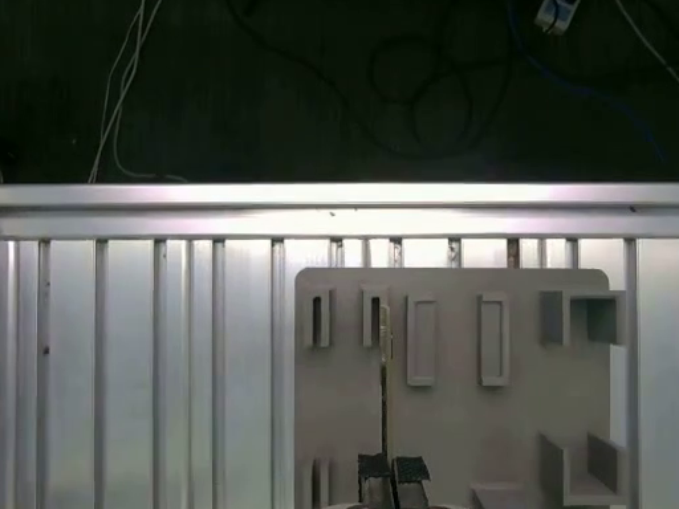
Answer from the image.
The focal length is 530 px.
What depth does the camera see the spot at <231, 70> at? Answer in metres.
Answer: It's about 1.218 m away.
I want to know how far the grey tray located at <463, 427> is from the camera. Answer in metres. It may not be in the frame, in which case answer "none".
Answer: Around 0.336 m.
